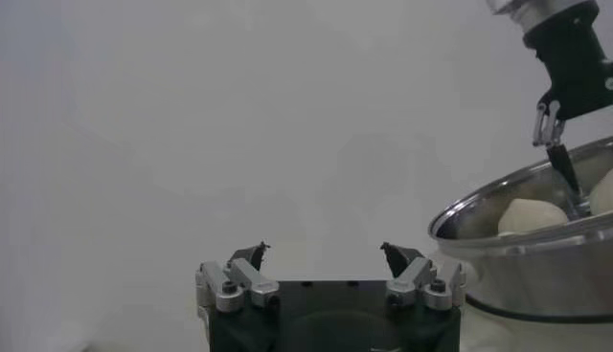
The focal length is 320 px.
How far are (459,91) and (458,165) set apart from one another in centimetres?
13.4

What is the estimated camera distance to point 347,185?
22.88 inches

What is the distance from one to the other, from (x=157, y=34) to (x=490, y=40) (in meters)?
0.60

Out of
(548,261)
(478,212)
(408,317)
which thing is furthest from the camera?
(478,212)

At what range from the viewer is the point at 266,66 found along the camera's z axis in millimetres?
568

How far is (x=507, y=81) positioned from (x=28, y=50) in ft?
2.82

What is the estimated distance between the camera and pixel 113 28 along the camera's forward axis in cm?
56.0

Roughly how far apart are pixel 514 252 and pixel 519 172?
27.1cm

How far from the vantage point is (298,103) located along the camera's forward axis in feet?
1.88

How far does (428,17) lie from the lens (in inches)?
22.18

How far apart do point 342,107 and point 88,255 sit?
548mm

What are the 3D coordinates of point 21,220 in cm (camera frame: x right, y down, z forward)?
(-53.0, 7.3, 58.2)

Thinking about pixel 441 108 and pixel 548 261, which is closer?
pixel 548 261

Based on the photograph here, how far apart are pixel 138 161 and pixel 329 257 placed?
39.4 centimetres

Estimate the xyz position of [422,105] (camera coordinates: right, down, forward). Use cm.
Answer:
(21.1, -13.7, 57.3)

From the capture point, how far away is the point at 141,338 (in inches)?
23.43

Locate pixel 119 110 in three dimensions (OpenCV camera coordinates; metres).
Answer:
(-0.341, -0.129, 0.572)

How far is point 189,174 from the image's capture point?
0.58 meters

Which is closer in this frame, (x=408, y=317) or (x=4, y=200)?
(x=408, y=317)

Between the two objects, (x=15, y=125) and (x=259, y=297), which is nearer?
(x=259, y=297)

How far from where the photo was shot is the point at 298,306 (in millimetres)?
147

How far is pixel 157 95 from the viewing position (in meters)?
0.57

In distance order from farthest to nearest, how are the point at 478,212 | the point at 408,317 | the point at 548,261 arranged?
1. the point at 478,212
2. the point at 548,261
3. the point at 408,317
